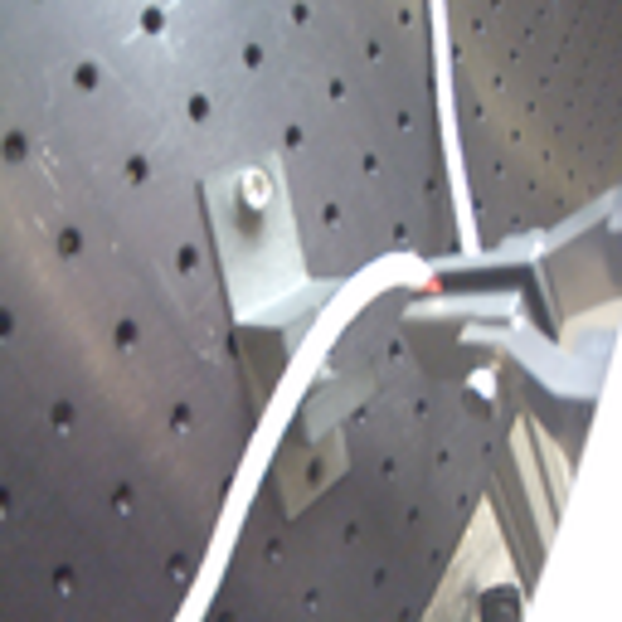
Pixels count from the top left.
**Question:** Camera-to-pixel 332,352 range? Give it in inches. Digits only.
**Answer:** 7.1

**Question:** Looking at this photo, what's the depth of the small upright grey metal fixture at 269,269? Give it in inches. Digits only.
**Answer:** 6.3

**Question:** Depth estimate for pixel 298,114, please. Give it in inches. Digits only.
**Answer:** 6.6

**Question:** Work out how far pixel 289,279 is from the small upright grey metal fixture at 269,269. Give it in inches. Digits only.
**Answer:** 0.3

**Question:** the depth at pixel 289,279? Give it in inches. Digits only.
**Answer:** 6.4

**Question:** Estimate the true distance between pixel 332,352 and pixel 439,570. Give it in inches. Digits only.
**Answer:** 4.0

